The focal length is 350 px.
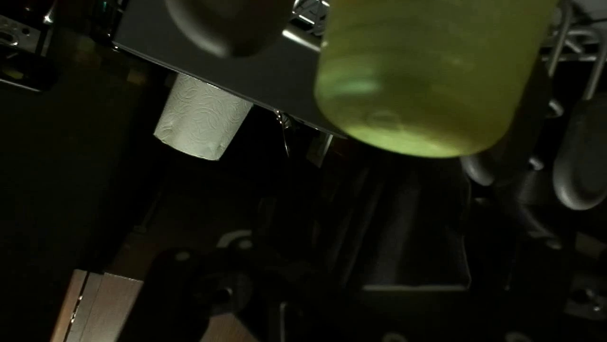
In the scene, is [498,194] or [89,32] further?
[89,32]

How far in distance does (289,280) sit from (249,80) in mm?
381

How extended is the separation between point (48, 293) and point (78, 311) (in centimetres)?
110.0

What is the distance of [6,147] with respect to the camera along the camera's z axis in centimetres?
126.7

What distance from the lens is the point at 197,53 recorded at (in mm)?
410

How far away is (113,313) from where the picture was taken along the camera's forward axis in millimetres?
584

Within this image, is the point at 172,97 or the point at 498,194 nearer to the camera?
the point at 498,194

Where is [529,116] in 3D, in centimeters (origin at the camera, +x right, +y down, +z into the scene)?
(9.8, -2.5, 15.3)

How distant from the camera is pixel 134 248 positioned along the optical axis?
67.9cm

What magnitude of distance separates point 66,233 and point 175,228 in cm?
85.5

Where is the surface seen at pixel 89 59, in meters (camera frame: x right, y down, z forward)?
(-0.818, -0.427, 1.319)

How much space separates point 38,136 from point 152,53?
1220 mm

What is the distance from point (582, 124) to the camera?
0.171 metres

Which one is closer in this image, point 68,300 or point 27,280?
point 68,300

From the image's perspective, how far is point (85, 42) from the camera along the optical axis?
1305 millimetres

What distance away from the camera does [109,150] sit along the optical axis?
1394 millimetres

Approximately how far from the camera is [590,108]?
0.172 metres
